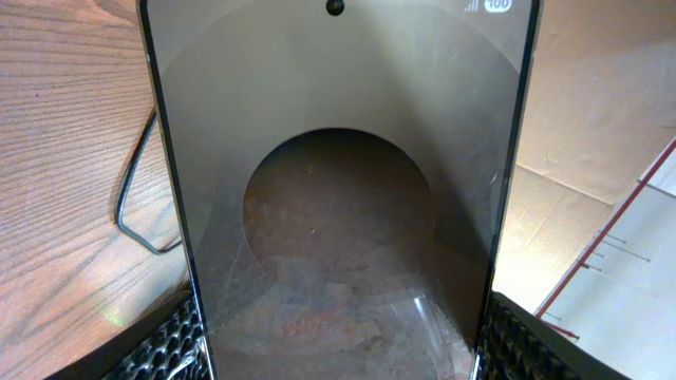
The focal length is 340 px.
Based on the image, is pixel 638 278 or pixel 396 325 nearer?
pixel 396 325

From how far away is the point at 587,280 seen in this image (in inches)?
126.29

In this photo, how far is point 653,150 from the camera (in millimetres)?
755

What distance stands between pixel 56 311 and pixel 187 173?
0.964 feet

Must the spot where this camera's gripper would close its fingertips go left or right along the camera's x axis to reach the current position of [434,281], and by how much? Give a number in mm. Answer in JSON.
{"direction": "right", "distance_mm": 25}

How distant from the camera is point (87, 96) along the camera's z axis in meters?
0.214

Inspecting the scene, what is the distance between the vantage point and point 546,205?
0.845 meters

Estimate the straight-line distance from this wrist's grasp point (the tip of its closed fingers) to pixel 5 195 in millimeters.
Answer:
211

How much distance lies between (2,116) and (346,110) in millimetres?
197

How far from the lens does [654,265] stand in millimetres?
2879

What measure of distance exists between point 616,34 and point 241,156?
91.4 centimetres

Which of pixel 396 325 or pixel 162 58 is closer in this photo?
pixel 162 58

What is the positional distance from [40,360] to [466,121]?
37.5 centimetres

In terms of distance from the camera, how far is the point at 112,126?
0.246 m

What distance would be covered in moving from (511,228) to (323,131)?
927mm

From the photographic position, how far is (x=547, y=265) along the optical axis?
35.01 inches

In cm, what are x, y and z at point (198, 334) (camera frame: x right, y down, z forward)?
(-3.8, 3.8, 9.1)

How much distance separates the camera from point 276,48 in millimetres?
70

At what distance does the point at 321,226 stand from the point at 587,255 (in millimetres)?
3691

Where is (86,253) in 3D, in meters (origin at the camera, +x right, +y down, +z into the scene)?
(-0.208, 0.051, 0.277)

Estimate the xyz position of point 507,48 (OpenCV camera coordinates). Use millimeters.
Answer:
(34, -29, 69)

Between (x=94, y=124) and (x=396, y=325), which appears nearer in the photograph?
(x=396, y=325)

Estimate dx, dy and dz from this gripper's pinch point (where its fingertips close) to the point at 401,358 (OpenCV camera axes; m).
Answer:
(0.018, 0.013, 0.001)

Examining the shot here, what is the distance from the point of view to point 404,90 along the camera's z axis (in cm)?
7.3

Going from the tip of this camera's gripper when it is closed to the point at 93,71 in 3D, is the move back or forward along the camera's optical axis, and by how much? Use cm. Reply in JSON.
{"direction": "forward", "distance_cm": 11.5}

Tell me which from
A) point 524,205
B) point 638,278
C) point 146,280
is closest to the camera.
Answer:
point 146,280

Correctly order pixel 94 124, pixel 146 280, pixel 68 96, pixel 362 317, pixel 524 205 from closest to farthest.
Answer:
pixel 362 317 < pixel 68 96 < pixel 94 124 < pixel 146 280 < pixel 524 205
